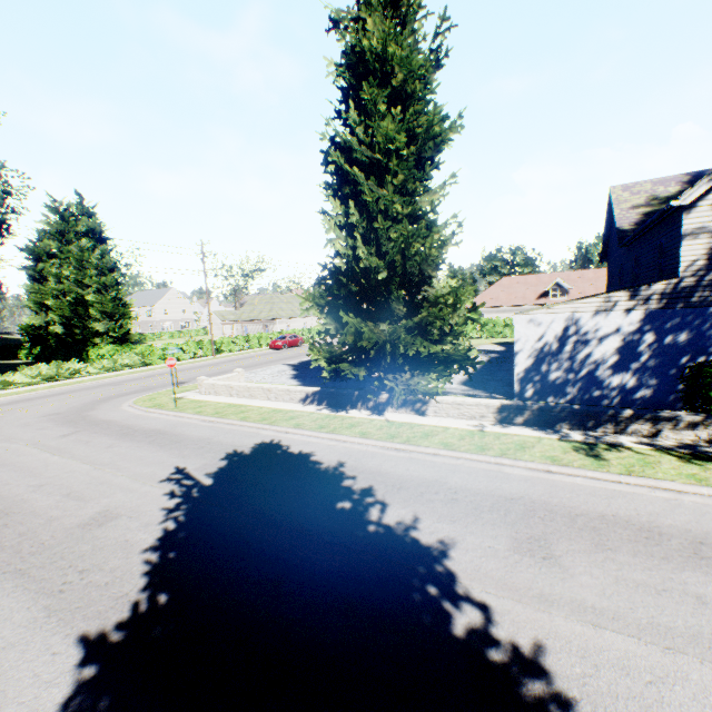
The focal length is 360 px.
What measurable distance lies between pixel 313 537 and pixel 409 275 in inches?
382

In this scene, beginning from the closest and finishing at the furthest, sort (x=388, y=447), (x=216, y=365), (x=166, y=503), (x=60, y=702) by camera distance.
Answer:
1. (x=60, y=702)
2. (x=166, y=503)
3. (x=388, y=447)
4. (x=216, y=365)

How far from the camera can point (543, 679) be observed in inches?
151

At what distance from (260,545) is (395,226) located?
9706mm

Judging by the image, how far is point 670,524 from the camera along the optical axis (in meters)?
6.30

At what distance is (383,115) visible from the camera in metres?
11.9

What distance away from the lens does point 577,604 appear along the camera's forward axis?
475cm

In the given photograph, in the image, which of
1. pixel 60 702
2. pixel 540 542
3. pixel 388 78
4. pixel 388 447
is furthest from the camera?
pixel 388 78

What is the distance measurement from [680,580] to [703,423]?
6.29 metres

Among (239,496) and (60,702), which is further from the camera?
(239,496)

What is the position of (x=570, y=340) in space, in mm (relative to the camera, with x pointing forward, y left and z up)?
(13531, -8140, 571)

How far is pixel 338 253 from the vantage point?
45.7ft

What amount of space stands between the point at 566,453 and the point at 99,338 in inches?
1781

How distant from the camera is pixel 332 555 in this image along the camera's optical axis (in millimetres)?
5984

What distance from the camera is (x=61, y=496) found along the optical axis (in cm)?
862

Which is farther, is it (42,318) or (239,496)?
(42,318)

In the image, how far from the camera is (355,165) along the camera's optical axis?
12.5m

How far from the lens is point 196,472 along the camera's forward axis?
9.57 metres

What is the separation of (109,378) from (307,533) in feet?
86.4

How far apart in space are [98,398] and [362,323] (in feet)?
54.5

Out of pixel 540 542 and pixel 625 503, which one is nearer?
pixel 540 542

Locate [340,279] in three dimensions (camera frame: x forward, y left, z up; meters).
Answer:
(12.85, 0.54, 2.75)

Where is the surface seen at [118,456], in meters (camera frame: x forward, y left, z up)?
(11.02, 7.35, -3.12)
